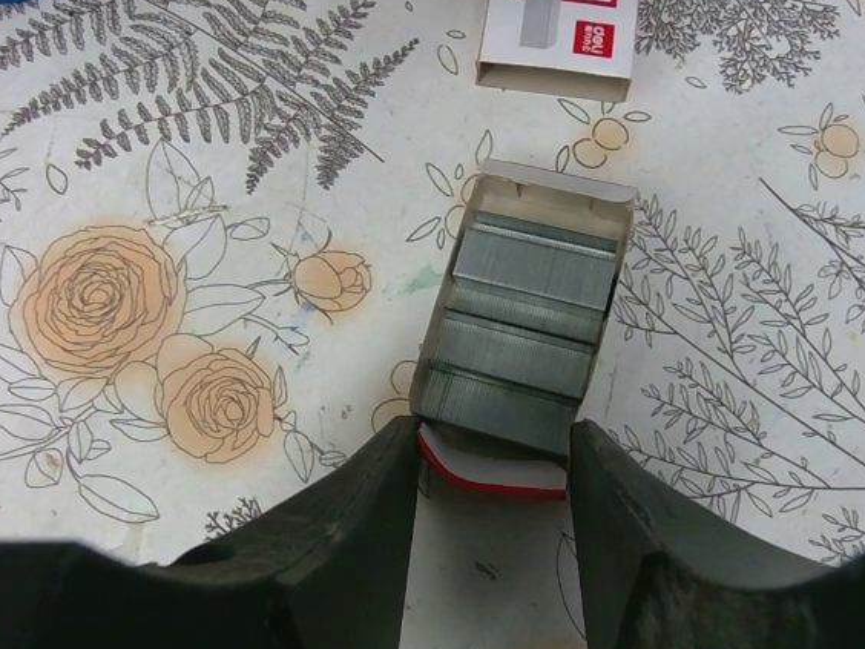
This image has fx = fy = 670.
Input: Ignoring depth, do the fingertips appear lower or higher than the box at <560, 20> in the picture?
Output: lower
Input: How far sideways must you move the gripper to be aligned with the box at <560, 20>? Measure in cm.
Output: 1.7 cm to the right
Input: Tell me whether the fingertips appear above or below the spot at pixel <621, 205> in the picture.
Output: below
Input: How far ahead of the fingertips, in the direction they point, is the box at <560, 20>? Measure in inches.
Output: around 3.6 in
